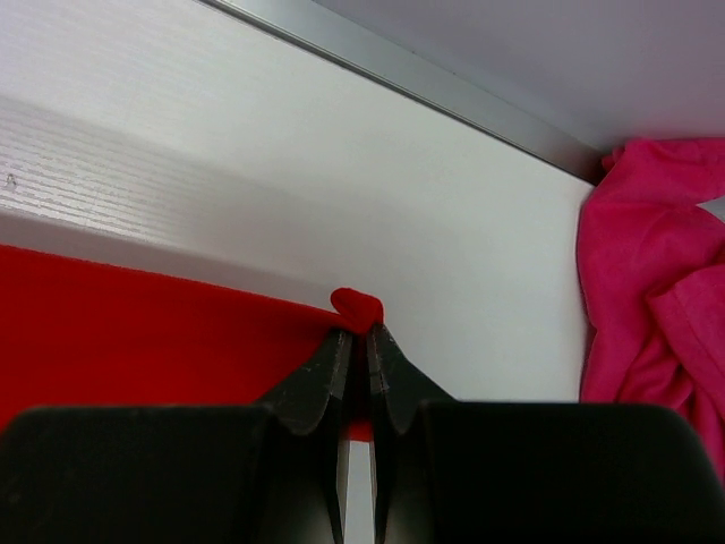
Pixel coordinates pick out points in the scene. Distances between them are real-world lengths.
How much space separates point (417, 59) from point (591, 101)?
96 millimetres

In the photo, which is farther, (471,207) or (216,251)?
(471,207)

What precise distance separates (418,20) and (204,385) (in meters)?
0.191

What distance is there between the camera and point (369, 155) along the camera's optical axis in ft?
0.694

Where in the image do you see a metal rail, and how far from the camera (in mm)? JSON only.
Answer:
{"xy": [431, 79], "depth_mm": 229}

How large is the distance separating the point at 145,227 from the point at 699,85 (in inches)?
9.84

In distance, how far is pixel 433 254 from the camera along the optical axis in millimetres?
226

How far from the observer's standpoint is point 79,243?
173 millimetres

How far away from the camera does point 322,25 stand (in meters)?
0.206

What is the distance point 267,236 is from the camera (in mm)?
197

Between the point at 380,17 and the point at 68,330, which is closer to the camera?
the point at 68,330

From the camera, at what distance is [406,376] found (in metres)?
0.095

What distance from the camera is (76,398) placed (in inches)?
7.03

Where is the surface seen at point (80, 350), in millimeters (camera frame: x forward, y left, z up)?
(175, 110, -32)

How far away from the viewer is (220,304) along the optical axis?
173 mm

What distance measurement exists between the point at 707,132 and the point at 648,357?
0.427ft

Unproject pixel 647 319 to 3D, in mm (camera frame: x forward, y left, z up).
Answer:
(270, -176, -30)

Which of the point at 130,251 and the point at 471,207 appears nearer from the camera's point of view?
the point at 130,251
